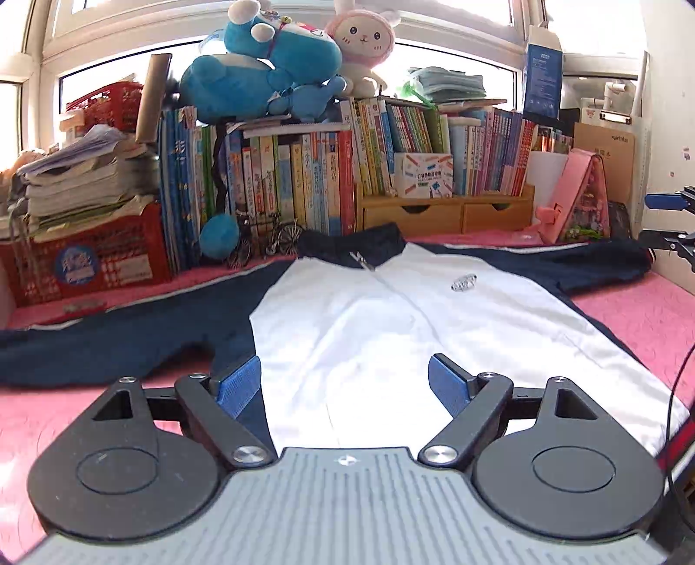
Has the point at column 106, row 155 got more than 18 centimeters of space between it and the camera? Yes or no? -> yes
